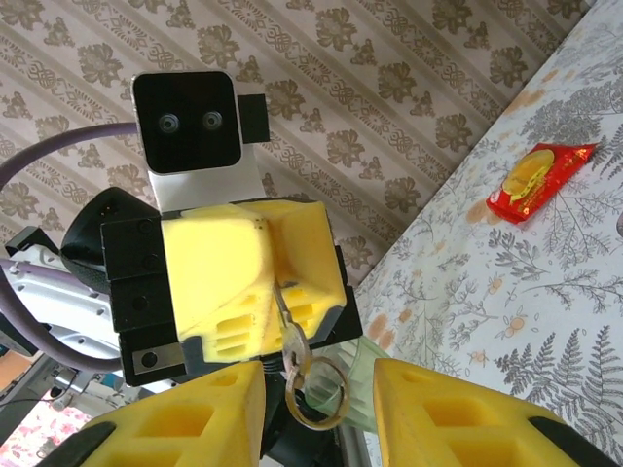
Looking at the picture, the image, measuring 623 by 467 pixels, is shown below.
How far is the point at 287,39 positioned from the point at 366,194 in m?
0.296

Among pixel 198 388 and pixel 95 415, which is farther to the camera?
pixel 95 415

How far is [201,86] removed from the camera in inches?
6.47

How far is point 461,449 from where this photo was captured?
58 mm

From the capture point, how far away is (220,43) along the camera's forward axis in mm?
625

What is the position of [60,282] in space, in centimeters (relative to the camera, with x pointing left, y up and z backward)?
(22.3, -4.4, -33.1)

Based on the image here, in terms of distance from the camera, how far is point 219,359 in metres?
0.119

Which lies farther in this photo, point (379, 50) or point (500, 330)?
point (379, 50)

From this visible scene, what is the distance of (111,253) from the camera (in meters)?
0.150

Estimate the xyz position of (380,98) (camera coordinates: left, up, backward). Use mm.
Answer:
(-114, 234, -660)

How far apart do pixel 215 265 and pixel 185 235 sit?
0.012 meters

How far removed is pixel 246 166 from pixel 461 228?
0.386 metres

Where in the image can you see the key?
[293, 341]

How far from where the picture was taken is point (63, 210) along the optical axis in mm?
680

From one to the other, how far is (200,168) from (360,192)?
54.7 centimetres

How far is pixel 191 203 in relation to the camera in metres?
0.173

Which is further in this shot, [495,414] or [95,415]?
[95,415]

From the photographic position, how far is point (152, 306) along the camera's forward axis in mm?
153
